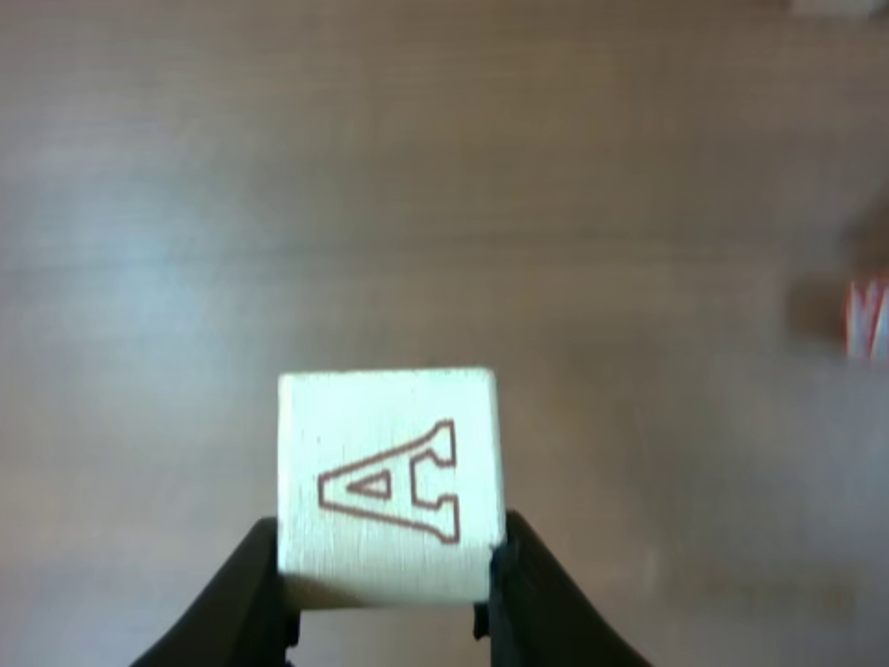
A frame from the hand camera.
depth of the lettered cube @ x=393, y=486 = 8.5 centimetres
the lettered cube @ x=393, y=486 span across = 3.2 centimetres
